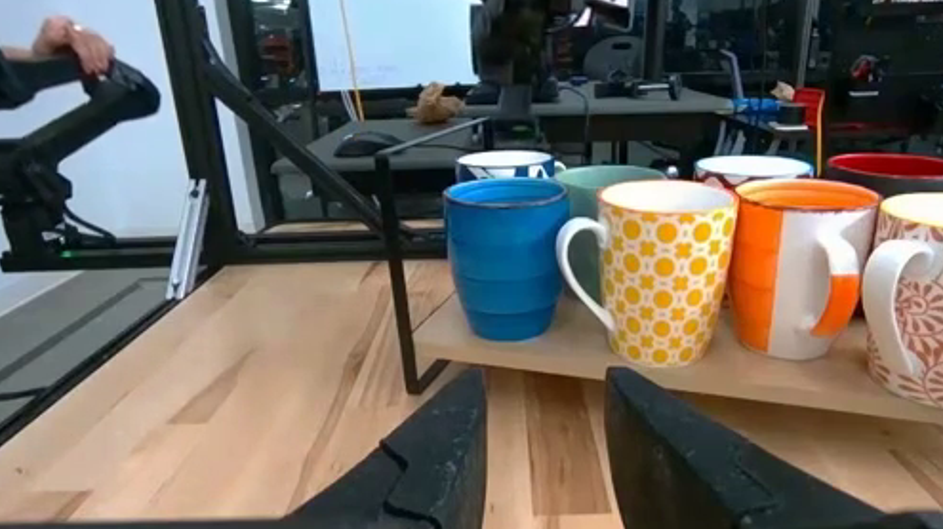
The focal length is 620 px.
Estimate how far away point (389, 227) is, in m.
0.417
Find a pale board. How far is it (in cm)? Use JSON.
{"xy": [822, 383], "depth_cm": 37.4}
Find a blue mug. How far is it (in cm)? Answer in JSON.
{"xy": [505, 212], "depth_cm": 39.0}
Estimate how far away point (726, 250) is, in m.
0.371
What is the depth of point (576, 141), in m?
1.012
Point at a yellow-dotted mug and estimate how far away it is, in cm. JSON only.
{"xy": [665, 227], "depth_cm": 35.2}
